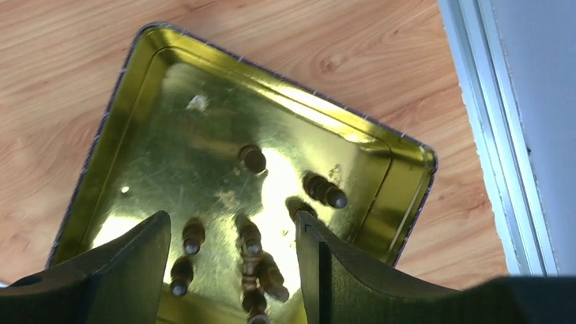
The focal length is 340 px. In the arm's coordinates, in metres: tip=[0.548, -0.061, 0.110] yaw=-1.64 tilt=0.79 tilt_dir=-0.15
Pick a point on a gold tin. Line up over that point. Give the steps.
Gold tin: pixel (198, 104)
Going straight down, the gripper lands at: (228, 194)
Offset right in the image ≈ -0.018 m
Offset up in the image ≈ 0.058 m
Image right, in the arm's axes = (cos(yaw), sin(yaw)) = (cos(-1.64), sin(-1.64)) = (-0.069, -0.998)
Image up, in the arm's axes = (-sin(yaw), cos(yaw)) = (0.998, -0.069)
Move = offset right × image right + offset up × image up = -0.018 × (-0.069, -0.998) + 0.058 × (0.998, -0.069) = (0.059, 0.014) m
Goal = tip + move = (0.548, -0.061) + (0.059, 0.014) = (0.607, -0.047) m
Length of the move = √(0.059² + 0.014²) = 0.061 m
Lined up before the move (within 0.02 m)? 0.061 ≥ 0.02, so no
